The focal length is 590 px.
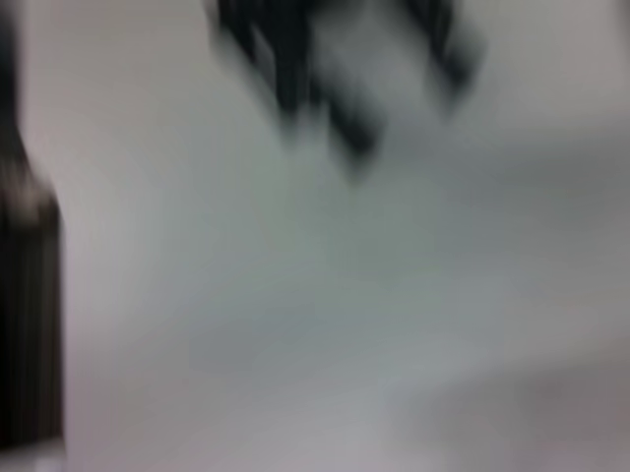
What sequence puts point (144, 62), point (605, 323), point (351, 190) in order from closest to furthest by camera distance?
point (605, 323), point (351, 190), point (144, 62)

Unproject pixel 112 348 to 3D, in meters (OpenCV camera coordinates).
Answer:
(-0.116, 0.062, 0.335)

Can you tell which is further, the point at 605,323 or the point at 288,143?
the point at 288,143

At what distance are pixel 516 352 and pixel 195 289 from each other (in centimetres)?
17.7

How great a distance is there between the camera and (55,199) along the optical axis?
0.386m

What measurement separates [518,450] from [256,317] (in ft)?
0.484

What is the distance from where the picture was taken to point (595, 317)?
302 millimetres

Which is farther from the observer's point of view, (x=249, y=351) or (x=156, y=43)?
(x=156, y=43)

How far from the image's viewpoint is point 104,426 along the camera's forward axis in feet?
1.033

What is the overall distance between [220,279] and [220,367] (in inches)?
2.01

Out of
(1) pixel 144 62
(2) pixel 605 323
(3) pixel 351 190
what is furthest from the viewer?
(1) pixel 144 62

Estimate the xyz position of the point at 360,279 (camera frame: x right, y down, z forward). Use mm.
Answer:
(22, 23, 330)

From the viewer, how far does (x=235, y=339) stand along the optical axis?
0.326 meters

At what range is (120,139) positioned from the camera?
0.398 m

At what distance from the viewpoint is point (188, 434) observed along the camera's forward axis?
0.306 meters

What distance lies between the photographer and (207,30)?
42.9 cm

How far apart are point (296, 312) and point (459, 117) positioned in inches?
6.11

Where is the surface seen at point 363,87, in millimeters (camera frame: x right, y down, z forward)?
(28, -98, 386)

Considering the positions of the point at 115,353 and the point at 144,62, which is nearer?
the point at 115,353

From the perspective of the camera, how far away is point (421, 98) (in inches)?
14.77

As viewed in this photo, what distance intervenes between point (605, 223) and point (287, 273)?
0.175 meters

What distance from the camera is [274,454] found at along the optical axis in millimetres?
295

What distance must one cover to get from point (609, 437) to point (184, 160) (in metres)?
0.282
